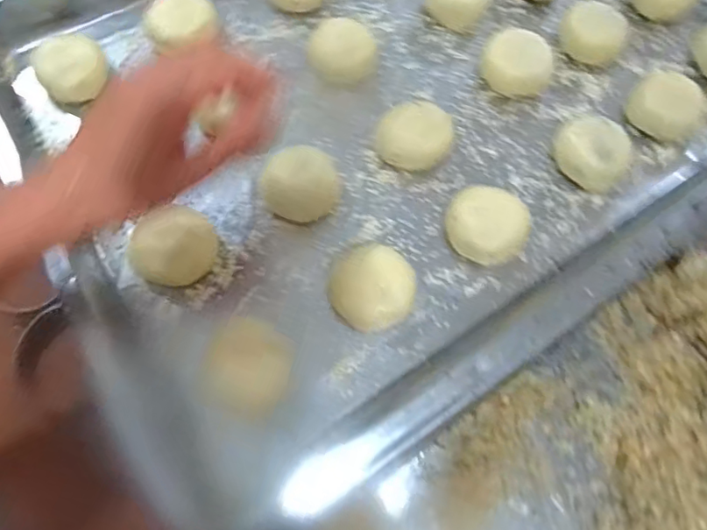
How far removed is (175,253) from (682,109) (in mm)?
375

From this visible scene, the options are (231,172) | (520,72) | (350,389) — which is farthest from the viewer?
(520,72)

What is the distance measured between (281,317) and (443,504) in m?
0.15

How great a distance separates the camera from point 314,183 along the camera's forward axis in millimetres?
357

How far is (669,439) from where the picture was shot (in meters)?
0.37

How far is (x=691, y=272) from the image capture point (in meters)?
0.37

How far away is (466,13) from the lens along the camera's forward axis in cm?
43.1

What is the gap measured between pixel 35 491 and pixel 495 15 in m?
0.48

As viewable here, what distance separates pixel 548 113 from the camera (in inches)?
16.70

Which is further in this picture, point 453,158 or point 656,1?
point 656,1

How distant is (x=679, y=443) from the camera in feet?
1.22

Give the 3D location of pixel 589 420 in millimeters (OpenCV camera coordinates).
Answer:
(154, 98, 384)

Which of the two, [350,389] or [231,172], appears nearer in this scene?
[350,389]

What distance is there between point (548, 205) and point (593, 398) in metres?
0.13

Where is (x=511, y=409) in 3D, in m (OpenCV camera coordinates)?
(0.103, 0.091, 0.381)

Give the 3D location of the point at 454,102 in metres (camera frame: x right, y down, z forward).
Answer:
(0.078, -0.128, 0.417)

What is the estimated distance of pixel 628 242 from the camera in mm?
354

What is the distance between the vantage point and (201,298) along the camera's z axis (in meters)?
0.35

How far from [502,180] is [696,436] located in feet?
0.66

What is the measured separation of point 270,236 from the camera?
14.75 inches

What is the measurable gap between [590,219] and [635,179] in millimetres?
53

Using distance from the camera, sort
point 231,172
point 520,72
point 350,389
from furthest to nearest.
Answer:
point 520,72, point 231,172, point 350,389
